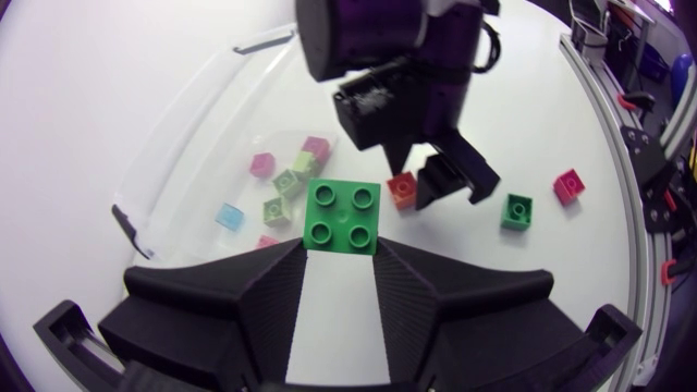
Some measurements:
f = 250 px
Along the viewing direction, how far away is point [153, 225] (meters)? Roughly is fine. roughly 0.24 meters
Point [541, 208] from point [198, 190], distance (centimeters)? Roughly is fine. roughly 33 centimeters
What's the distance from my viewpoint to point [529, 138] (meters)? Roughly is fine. roughly 0.26 meters
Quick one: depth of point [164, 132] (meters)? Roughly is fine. roughly 0.27 meters
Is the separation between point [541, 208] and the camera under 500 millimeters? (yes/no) yes
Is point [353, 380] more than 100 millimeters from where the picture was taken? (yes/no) yes
